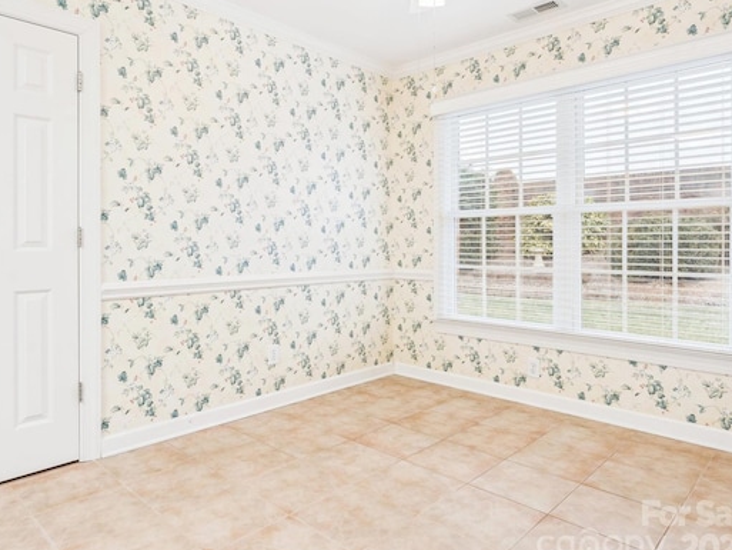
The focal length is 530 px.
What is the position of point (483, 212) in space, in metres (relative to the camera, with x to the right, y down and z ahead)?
(0.88, -0.48, 4.02)

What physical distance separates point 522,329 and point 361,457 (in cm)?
159

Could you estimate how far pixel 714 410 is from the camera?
3.09 m

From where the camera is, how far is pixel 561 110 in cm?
359

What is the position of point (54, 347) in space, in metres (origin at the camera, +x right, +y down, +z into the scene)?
(-1.56, 0.36, 2.55)

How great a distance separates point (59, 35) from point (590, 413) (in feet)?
12.4

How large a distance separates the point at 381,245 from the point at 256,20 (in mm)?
2017

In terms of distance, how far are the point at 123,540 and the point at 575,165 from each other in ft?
10.8

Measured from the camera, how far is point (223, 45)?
3.22 m

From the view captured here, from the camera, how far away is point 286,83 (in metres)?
3.63

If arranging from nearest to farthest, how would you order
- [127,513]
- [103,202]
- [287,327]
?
[127,513]
[103,202]
[287,327]

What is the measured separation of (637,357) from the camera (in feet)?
10.9

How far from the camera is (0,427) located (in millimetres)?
2387

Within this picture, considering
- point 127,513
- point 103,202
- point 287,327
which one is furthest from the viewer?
point 287,327

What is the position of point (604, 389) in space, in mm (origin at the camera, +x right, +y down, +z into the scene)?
(1506, 721, 3469)

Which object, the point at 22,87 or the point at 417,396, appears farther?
the point at 417,396

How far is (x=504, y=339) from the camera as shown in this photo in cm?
390

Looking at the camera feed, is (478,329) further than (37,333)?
Yes

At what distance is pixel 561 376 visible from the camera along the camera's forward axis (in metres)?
3.65

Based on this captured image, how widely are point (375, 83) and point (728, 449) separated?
346cm

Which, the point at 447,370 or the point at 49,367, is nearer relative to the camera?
the point at 49,367

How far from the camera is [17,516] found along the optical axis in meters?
2.12

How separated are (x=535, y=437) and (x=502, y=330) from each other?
2.99 feet
